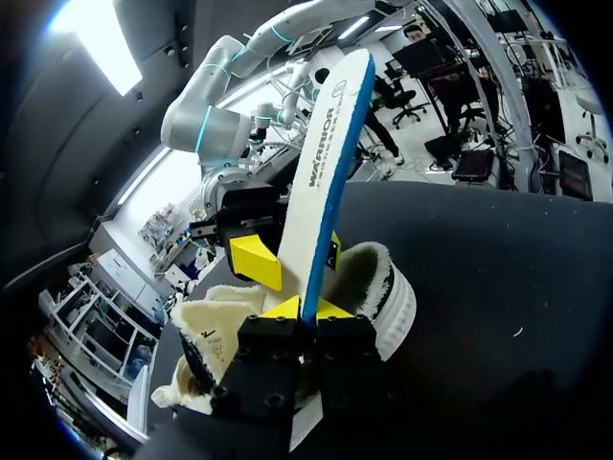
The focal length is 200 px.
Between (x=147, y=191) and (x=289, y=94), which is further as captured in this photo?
(x=147, y=191)

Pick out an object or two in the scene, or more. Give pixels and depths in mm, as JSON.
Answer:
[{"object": "insole", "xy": [327, 163], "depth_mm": 91}]

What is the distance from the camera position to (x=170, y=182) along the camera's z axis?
354.2 cm

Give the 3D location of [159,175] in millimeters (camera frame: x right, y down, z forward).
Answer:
(-3215, -1070, 3411)

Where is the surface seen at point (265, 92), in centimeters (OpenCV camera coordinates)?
(-100.3, -312.6, 394.7)

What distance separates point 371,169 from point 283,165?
0.889 metres

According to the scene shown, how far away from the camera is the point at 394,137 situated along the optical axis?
2.588m

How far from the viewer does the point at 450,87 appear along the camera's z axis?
0.997 metres

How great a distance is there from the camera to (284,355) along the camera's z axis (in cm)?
6.7

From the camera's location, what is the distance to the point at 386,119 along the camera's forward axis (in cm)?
345.5

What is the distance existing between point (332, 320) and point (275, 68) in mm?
5647

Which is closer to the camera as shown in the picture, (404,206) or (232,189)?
(232,189)

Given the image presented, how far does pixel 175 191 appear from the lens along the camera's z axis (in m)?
3.634

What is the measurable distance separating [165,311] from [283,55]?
215.19 inches

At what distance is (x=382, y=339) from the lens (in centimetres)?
10.0

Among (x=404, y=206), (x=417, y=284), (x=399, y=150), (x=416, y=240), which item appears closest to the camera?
(x=417, y=284)

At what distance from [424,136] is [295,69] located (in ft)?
5.904

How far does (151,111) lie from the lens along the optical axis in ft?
8.759
